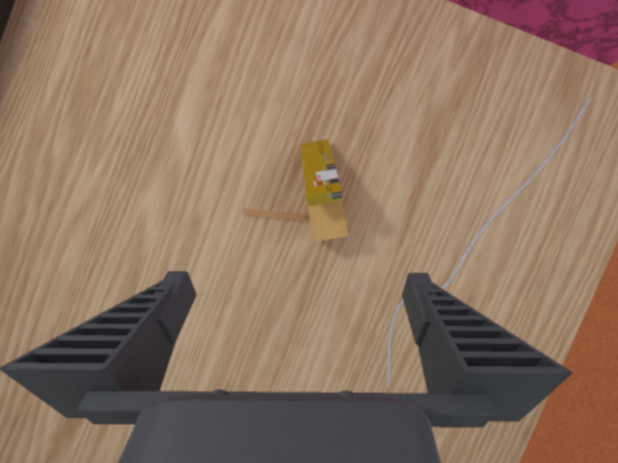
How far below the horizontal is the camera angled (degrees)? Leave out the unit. 86
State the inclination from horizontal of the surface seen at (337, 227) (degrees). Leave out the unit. 0
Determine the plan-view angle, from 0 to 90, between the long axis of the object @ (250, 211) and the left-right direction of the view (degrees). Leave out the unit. 5
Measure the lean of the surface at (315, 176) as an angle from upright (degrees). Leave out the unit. 43
